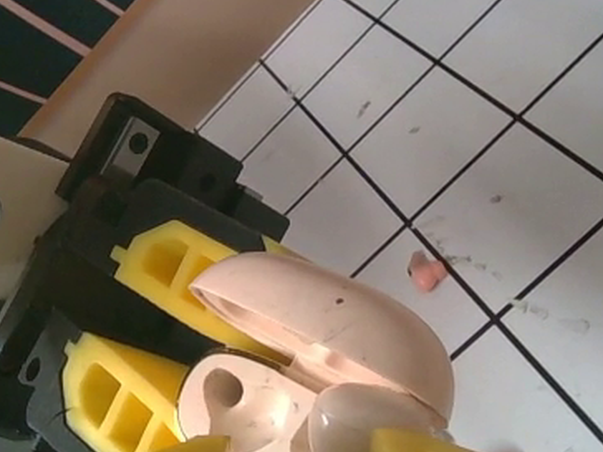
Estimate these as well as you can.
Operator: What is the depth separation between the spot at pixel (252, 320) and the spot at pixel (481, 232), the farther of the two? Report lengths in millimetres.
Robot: 295 millimetres
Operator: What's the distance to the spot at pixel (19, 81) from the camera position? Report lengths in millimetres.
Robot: 673 millimetres
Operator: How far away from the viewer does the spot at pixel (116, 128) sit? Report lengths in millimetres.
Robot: 194 millimetres
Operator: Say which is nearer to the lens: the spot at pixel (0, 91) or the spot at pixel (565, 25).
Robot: The spot at pixel (565, 25)
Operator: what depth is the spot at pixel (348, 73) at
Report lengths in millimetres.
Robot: 573 millimetres
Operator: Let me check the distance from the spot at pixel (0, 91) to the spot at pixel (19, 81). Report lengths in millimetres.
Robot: 22 millimetres
